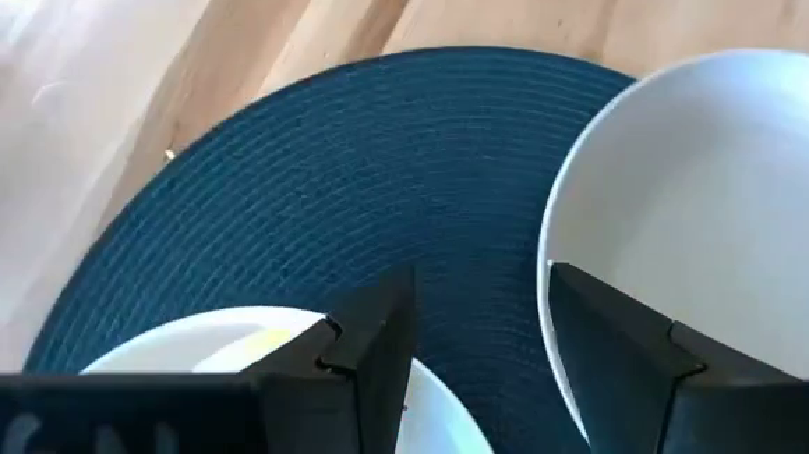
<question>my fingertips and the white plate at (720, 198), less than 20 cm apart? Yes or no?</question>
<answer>Yes.</answer>
